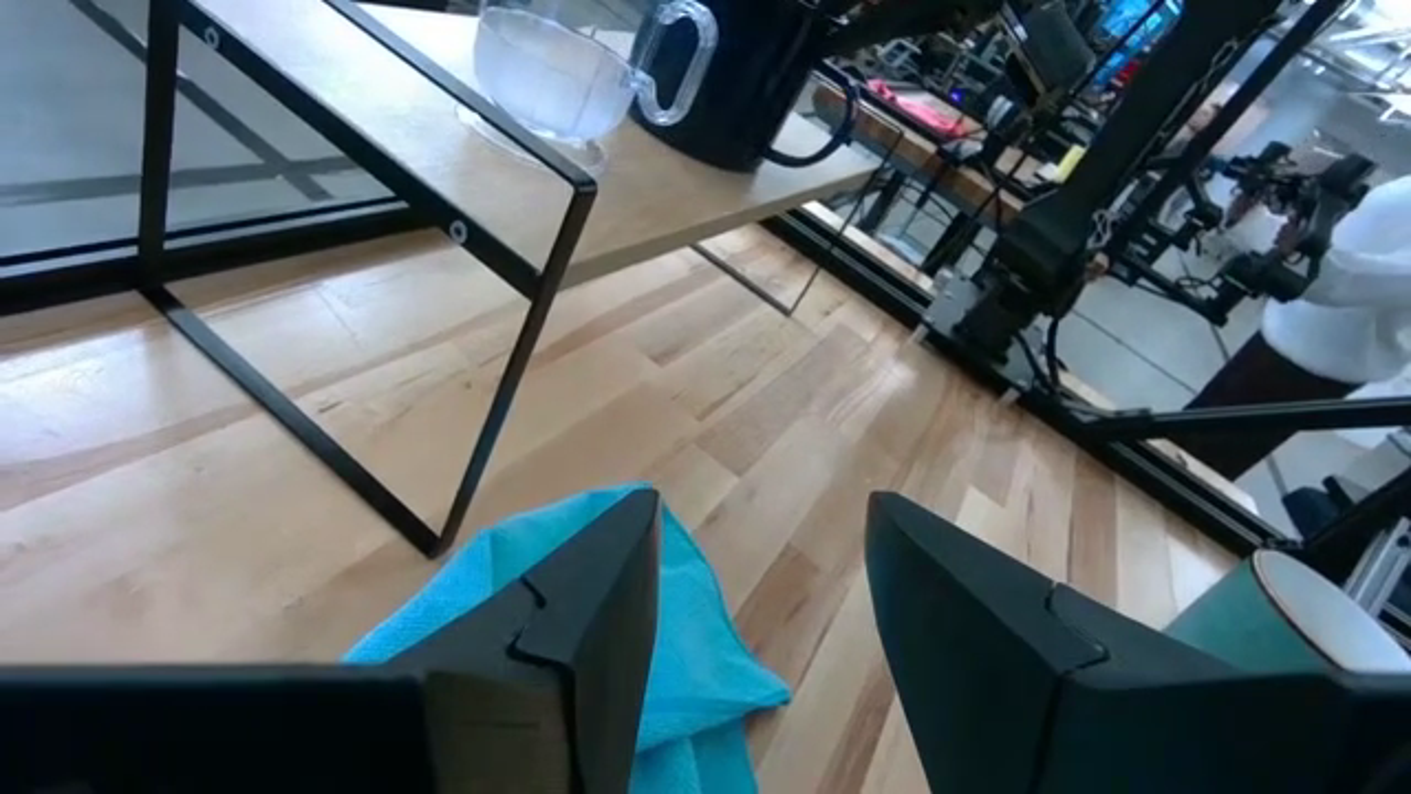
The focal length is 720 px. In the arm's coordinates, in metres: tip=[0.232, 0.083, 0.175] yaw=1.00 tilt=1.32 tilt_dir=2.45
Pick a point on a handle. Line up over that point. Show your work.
Handle: at (790, 162)
Where the gripper would land: below the image
Error right in the image ≈ 0.057 m
Error up in the image ≈ 0.352 m
Image right, in the arm's axes = (cos(yaw), sin(yaw)) = (cos(1.00), sin(1.00)) = (0.540, 0.841)
Image up, in the arm's axes = (-sin(yaw), cos(yaw)) = (-0.841, 0.540)
Move = error right * image right + error up * image up = 0.057 * (0.540, 0.841) + 0.352 * (-0.841, 0.540) = (-0.265, 0.238) m
New position = tip + move = (0.232, 0.083) + (-0.265, 0.238) = (-0.033, 0.321) m
Distance to move = sqrt((-0.265)^2 + 0.238^2) = 0.356 m
Lined up to begin with (within 0.02 m)? 0.356 >= 0.02, so no
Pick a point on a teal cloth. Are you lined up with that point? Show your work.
Teal cloth: at (708, 682)
Where the gripper would land: below the image
Error right in the image ≈ 0.070 m
Error up in the image ≈ 0.098 m
Image right, in the arm's axes = (cos(yaw), sin(yaw)) = (cos(1.00), sin(1.00)) = (0.540, 0.841)
Image up, in the arm's axes = (-sin(yaw), cos(yaw)) = (-0.841, 0.540)
Move = error right * image right + error up * image up = 0.070 * (0.540, 0.841) + 0.098 * (-0.841, 0.540) = (-0.045, 0.112) m
New position = tip + move = (0.232, 0.083) + (-0.045, 0.112) = (0.187, 0.195) m
Distance to move = sqrt((-0.045)^2 + 0.112^2) = 0.121 m
Lined up (within 0.02 m)? 0.121 >= 0.02, so no
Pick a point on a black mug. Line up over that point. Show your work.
Black mug: at (728, 133)
Where the gripper would land: below the image
Error right in the image ≈ 0.010 m
Error up in the image ≈ 0.305 m
Image right, in the arm's axes = (cos(yaw), sin(yaw)) = (cos(1.00), sin(1.00)) = (0.540, 0.841)
Image up, in the arm's axes = (-sin(yaw), cos(yaw)) = (-0.841, 0.540)
Move = error right * image right + error up * image up = 0.010 * (0.540, 0.841) + 0.305 * (-0.841, 0.540) = (-0.251, 0.173) m
New position = tip + move = (0.232, 0.083) + (-0.251, 0.173) = (-0.019, 0.256) m
Distance to move = sqrt((-0.251)^2 + 0.173^2) = 0.305 m
Lined up to begin with (within 0.02 m)? 0.305 >= 0.02, so no
